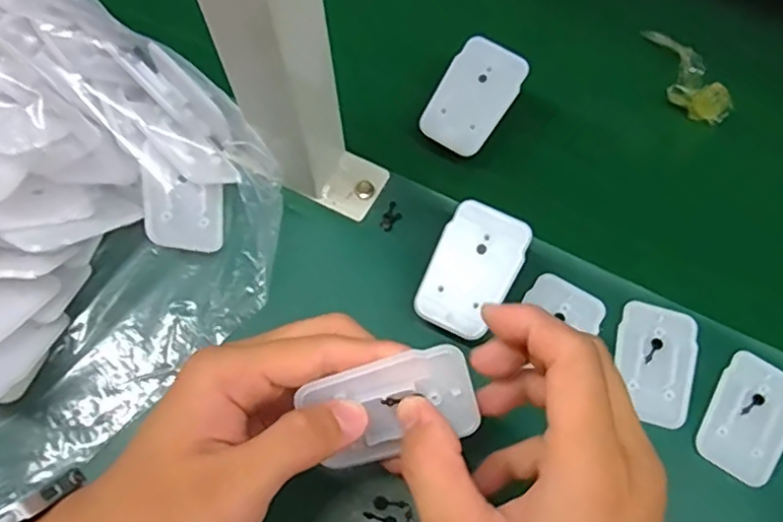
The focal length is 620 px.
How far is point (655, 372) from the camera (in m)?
0.343
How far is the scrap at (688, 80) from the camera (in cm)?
41.2
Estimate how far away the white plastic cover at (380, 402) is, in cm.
24.4
